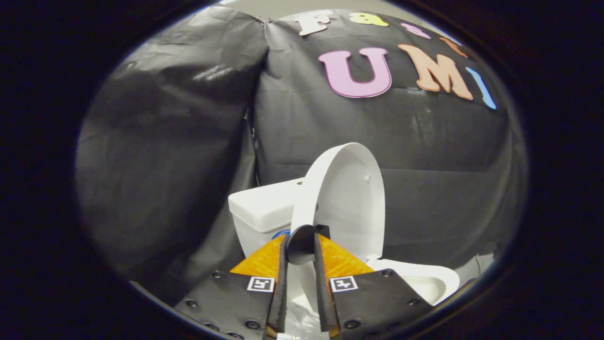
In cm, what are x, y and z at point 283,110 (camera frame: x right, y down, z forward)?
(-9.6, -32.9, 61.2)

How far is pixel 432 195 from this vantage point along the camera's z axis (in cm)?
45.7

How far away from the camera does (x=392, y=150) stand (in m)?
0.505

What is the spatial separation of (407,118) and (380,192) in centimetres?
35.4

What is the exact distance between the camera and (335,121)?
1.847 feet

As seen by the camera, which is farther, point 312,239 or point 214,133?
point 214,133

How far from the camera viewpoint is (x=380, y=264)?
0.362m

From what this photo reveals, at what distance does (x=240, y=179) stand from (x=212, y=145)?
0.657ft

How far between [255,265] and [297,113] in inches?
25.14

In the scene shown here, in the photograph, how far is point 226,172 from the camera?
51.2 centimetres

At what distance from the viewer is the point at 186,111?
0.307 meters

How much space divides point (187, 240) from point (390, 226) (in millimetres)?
735

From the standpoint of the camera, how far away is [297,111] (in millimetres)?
601

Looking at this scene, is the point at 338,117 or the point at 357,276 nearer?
the point at 357,276

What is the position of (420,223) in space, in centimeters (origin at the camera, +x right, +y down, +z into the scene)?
(48.4, 22.6, 49.0)

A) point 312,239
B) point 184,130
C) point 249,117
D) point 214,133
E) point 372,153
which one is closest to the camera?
point 312,239

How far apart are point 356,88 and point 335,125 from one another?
0.202m

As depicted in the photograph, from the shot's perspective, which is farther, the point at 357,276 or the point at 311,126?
the point at 311,126

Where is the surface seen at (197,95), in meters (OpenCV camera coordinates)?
(-0.331, -0.287, 0.323)

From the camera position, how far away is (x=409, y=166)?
486 millimetres

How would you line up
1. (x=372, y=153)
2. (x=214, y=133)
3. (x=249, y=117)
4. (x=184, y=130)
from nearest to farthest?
1. (x=184, y=130)
2. (x=214, y=133)
3. (x=372, y=153)
4. (x=249, y=117)

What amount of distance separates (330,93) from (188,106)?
1.704 feet

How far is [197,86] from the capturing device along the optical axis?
0.308m
